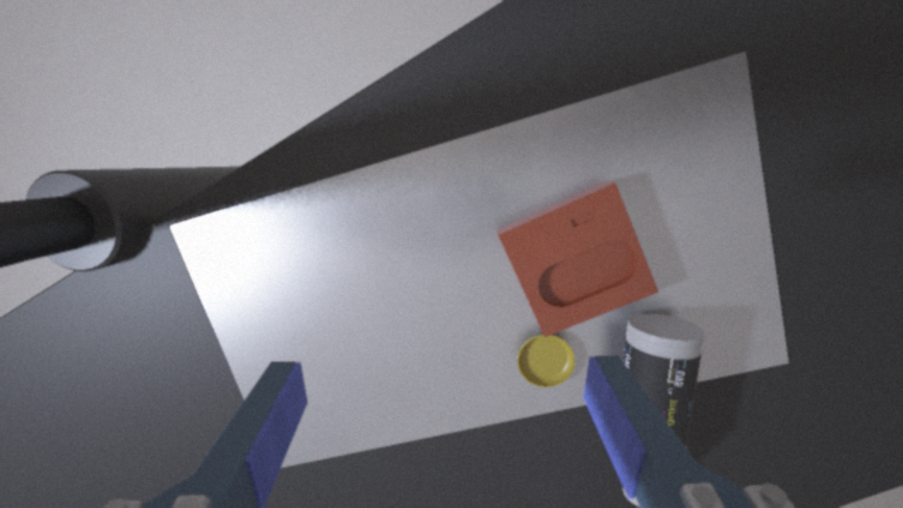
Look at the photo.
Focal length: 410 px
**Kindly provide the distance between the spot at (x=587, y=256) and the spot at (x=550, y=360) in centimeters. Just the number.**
10

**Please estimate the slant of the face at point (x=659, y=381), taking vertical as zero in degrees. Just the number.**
68

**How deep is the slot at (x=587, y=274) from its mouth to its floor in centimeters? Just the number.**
1

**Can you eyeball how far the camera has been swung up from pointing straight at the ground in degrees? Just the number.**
13

